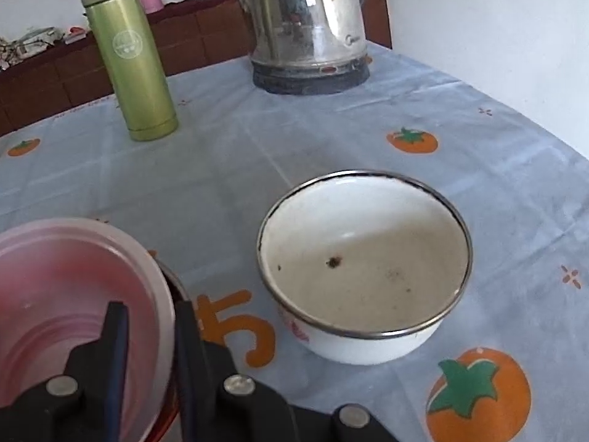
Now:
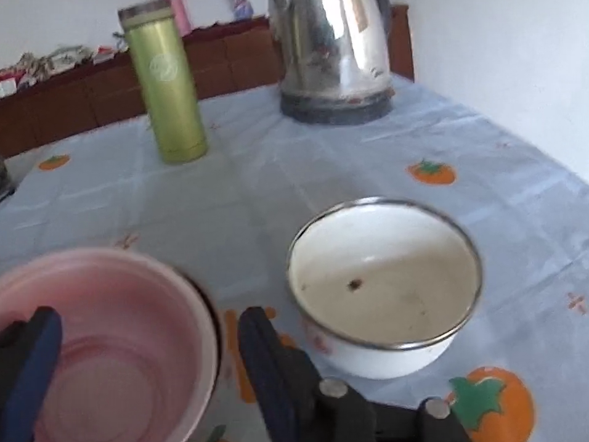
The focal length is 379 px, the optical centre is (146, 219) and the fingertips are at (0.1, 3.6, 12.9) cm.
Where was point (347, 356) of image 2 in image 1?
[326, 342]
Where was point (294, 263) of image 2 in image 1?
[266, 242]
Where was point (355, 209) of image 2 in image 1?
[330, 182]
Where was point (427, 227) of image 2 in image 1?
[409, 198]
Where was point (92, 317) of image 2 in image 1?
[54, 297]
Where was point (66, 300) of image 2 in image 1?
[23, 282]
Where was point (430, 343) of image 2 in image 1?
[417, 329]
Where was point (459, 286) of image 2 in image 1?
[445, 261]
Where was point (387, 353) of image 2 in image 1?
[369, 339]
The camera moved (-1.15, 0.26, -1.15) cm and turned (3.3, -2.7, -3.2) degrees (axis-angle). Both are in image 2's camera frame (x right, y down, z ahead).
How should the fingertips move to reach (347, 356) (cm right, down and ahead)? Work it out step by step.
Match in image 1: (326, 342)
Lens distortion: too large to triangulate
Depth by eye: about 14.0 cm
Right of the camera: about 8.8 cm
Down from the camera: about 5.9 cm
Offset = (right, down, depth) - fingertips = (8.8, 5.9, 14.0) - (0.1, 3.6, 12.9) = (8.7, 2.3, 1.1) cm
Between the fingers? no
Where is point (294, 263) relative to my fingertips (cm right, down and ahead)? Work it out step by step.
Match in image 1: (266, 242)
Lens distortion: too large to triangulate
Depth by eye: about 18.3 cm
Right of the camera: about 7.6 cm
Down from the camera: about 2.3 cm
Offset = (right, down, depth) - fingertips = (7.6, 2.3, 18.3) - (0.1, 3.6, 12.9) = (7.5, -1.3, 5.4) cm
Between the fingers? no
